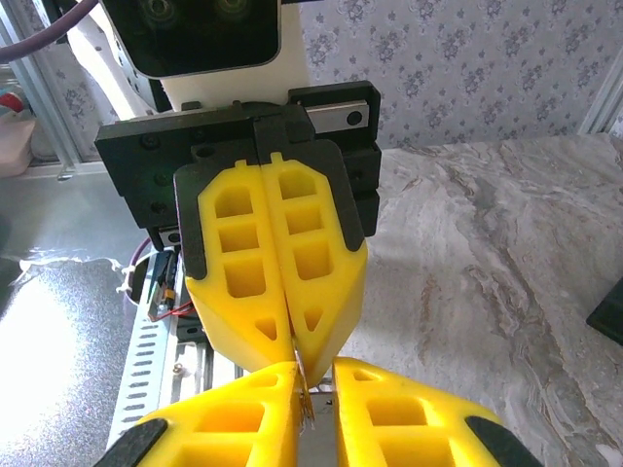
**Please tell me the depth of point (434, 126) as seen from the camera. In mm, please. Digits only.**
744

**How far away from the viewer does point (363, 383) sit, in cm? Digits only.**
7.6

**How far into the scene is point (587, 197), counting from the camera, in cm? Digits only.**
58.4

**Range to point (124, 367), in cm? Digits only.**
37.8

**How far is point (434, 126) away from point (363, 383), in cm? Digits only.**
74.5

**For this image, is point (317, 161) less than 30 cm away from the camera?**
Yes.

